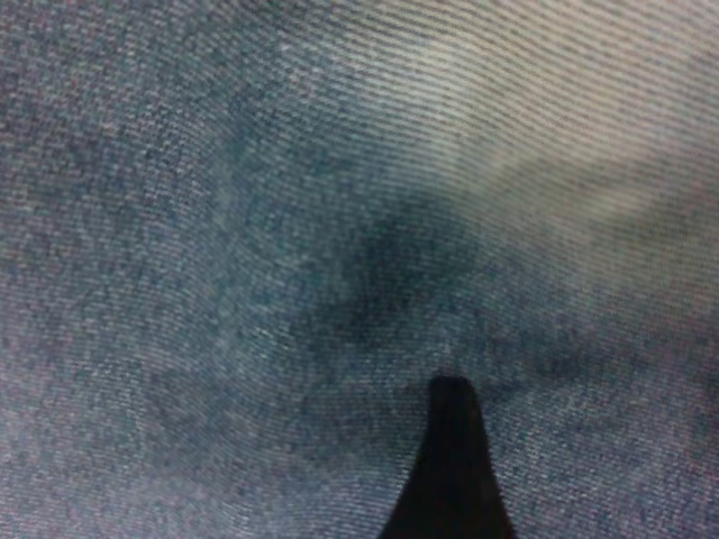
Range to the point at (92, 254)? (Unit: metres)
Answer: ~0.114 metres.
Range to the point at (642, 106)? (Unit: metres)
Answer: ~0.108 metres.
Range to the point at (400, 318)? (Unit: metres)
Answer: ~0.120 metres.
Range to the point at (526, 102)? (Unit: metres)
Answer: ~0.108 metres.
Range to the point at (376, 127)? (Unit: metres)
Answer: ~0.108 metres.
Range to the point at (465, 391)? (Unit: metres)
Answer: ~0.123 metres.
